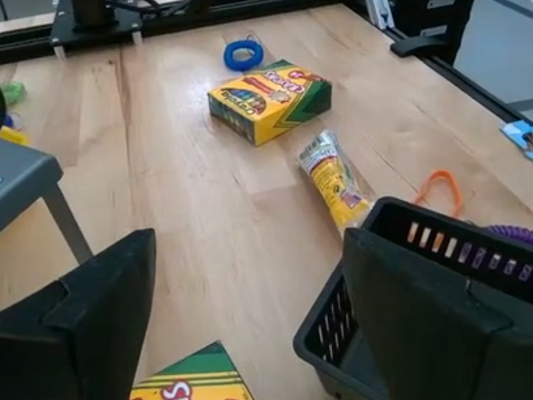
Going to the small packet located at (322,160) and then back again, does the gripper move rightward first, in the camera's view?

yes

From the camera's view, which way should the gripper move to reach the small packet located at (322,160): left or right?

right

